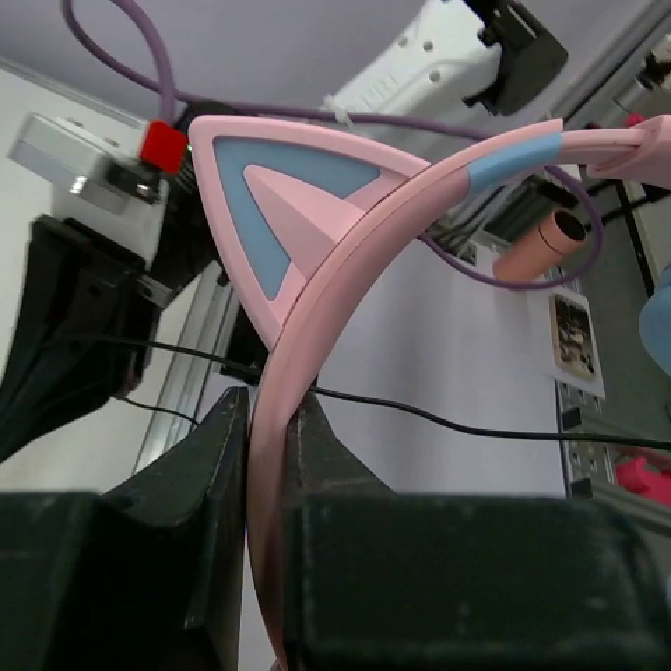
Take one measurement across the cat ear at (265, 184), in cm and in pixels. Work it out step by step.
Physical span: about 4.1 cm
Edge pixels: (192, 123), (336, 245)
Span in pixels = sqrt((336 - 192)^2 + (245 - 123)^2) = 189 px
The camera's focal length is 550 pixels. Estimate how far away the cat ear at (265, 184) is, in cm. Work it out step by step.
Distance = focal length * physical span / span in pixels = 550 * 4.1 / 189 = 11.9 cm
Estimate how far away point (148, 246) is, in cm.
27.6
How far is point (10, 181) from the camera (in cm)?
61.7
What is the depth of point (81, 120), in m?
0.709
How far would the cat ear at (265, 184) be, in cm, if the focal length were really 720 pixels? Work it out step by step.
Distance = focal length * physical span / span in pixels = 720 * 4.1 / 189 = 15.6 cm
